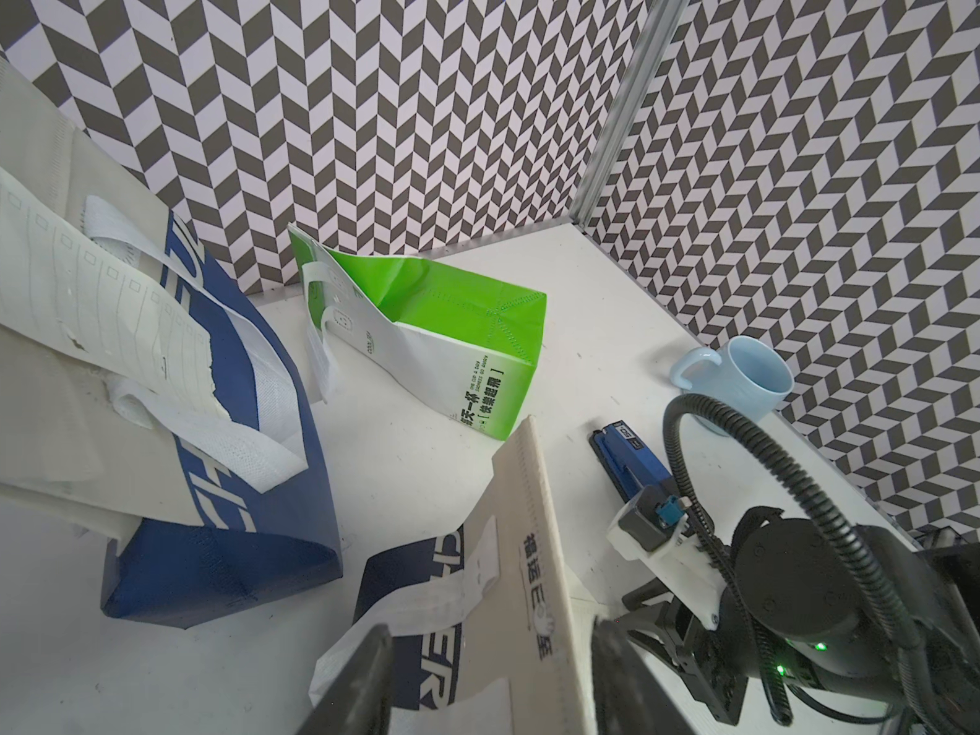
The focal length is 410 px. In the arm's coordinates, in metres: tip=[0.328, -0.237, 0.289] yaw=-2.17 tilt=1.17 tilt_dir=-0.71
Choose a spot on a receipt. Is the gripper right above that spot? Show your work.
Receipt: pixel (18, 264)
Where the gripper would land: (384, 722)
Error right in the picture ≈ -0.161 m
Error up in the picture ≈ 0.107 m
Picture right, in the arm's axes = (cos(yaw), sin(yaw)) = (cos(-2.17), sin(-2.17)) = (-0.564, -0.826)
Picture up, in the arm's axes = (-sin(yaw), cos(yaw)) = (0.826, -0.564)
Move = error right · picture right + error up · picture up = -0.161 · (-0.564, -0.826) + 0.107 · (0.826, -0.564) = (0.179, 0.073) m
Target = tip + move = (0.328, -0.237) + (0.179, 0.073) = (0.507, -0.164) m
Distance to move = √(0.179² + 0.073²) = 0.193 m
Lined up (within 0.02 m)? 0.193 ≥ 0.02, so no
